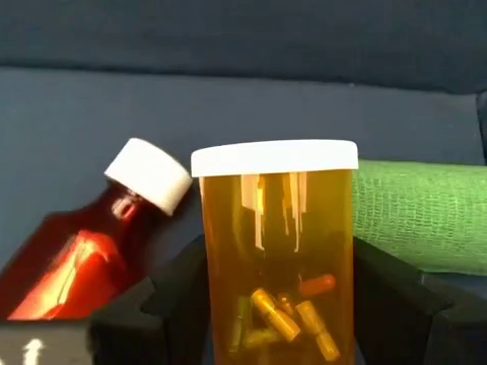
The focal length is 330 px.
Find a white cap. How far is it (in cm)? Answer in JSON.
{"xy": [273, 157], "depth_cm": 7.6}
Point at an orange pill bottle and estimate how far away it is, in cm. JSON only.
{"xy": [276, 254], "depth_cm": 7.9}
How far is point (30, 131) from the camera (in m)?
0.135
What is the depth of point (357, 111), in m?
0.149
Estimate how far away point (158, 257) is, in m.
0.127
